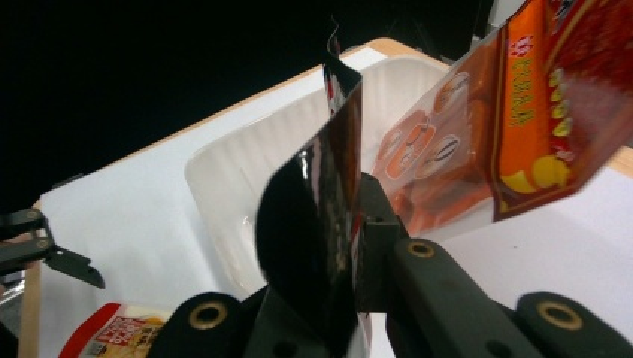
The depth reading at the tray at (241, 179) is 11.5 in.
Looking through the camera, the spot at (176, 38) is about 37.4 in away.
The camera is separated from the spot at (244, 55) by 44.1 in.
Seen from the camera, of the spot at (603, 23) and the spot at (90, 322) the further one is the spot at (90, 322).
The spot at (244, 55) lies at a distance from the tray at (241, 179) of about 37.3 in.
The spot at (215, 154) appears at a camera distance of 10.6 in.
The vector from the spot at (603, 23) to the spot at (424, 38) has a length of 54.0 in.
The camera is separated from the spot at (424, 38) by 52.9 in.
